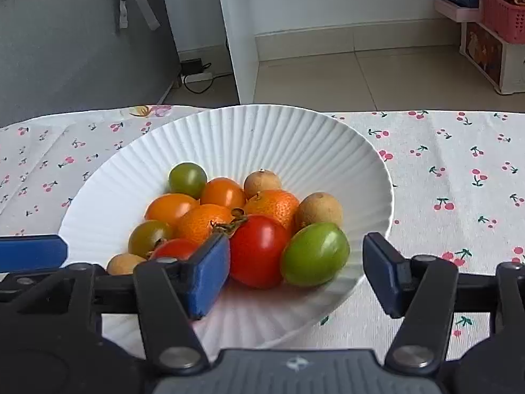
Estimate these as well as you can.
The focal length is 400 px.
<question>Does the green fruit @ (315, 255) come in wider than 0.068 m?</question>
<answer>nope</answer>
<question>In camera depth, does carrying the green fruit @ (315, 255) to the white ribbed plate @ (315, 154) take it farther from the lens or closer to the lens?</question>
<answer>farther</answer>
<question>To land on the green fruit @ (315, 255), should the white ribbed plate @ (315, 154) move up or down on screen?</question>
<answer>down</answer>
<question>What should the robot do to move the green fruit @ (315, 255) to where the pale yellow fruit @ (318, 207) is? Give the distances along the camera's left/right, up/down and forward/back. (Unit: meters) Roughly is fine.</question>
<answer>right 0.00 m, up 0.02 m and forward 0.03 m</answer>
